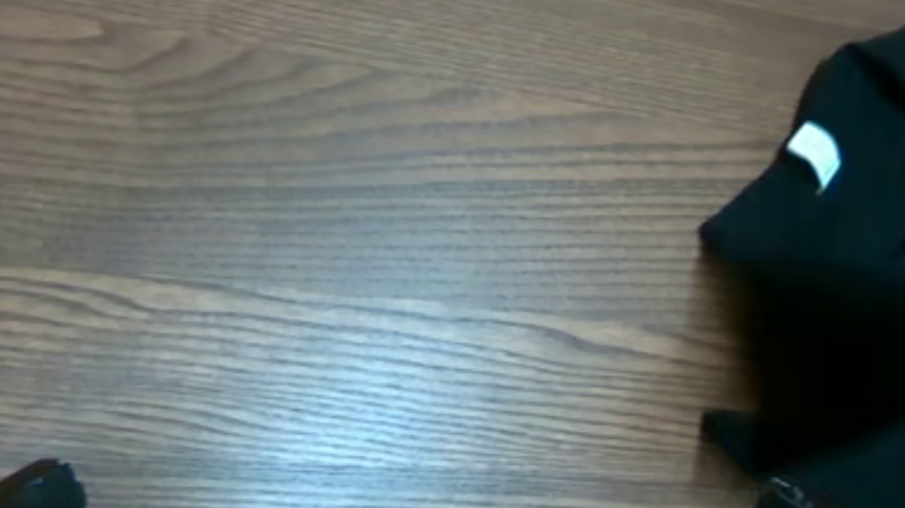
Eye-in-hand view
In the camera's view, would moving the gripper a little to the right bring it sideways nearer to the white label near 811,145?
Yes

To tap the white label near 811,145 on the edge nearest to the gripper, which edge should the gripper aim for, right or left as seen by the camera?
Left

